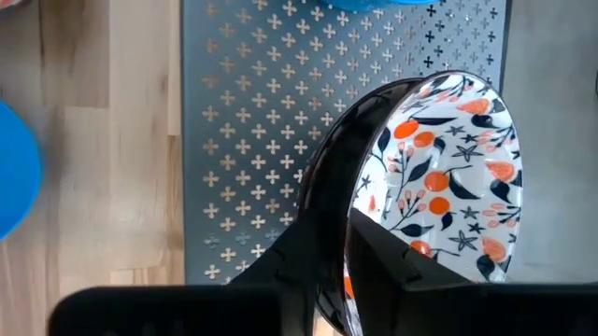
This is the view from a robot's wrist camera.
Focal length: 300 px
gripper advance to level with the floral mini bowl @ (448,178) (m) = 0.058
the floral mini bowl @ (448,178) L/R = right
